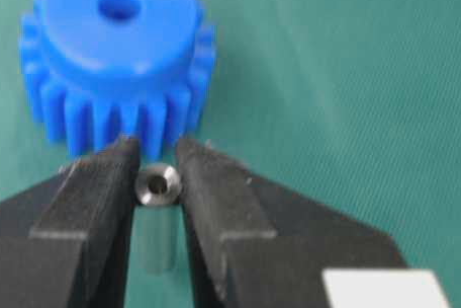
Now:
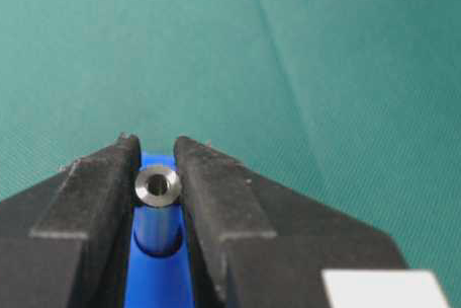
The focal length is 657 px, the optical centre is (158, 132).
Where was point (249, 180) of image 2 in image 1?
on the gripper
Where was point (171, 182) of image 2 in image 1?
moved
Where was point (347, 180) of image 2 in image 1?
[298, 10]
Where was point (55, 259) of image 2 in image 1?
on the gripper
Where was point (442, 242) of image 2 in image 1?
[387, 55]
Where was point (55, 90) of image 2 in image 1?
out of view
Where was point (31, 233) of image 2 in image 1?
on the gripper
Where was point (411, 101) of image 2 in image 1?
out of view
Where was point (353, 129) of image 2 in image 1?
out of view
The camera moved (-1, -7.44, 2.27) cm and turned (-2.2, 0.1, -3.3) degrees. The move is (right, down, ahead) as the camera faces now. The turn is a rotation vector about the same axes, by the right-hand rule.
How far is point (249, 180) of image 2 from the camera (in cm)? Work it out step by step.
In image 1: it moves with the camera, so can't triangulate
Depth by eye: about 11.1 cm
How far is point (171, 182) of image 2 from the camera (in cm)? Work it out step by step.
In image 1: it moved, so can't triangulate
Depth by eye: about 14.7 cm
